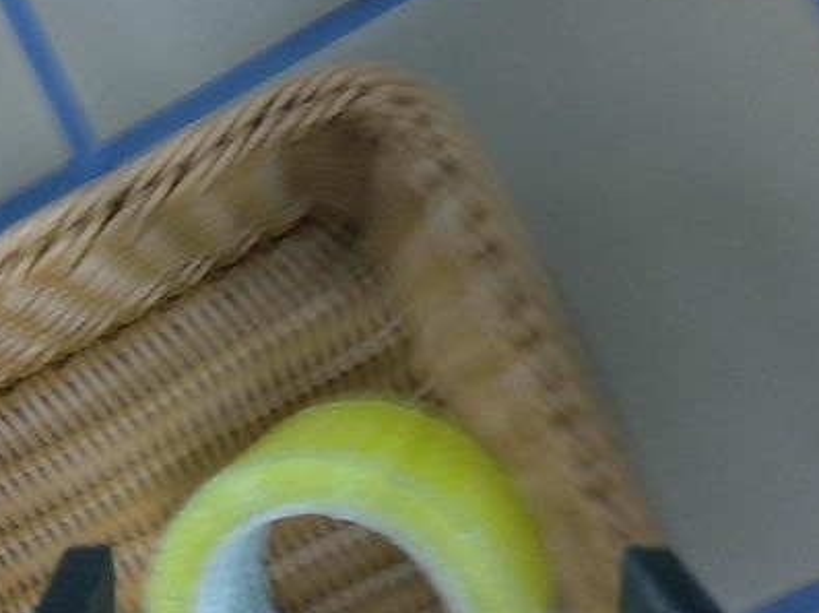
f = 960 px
The fingertips would draw even with the tape at [376, 465] after a forward move of 3.6 in.
From the hand's current position, the tape at [376, 465] is to the right.
